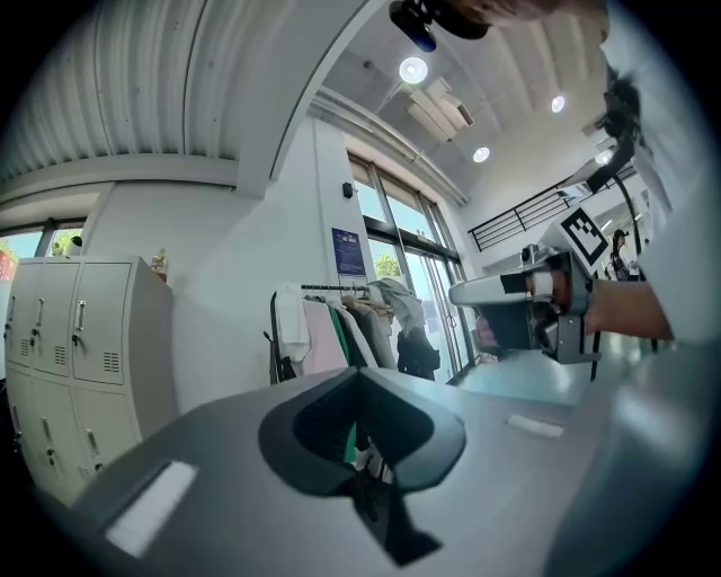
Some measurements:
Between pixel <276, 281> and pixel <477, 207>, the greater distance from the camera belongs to pixel <477, 207>.
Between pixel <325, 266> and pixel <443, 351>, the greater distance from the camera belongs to pixel <443, 351>.
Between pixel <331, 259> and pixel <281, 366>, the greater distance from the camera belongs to pixel <331, 259>.
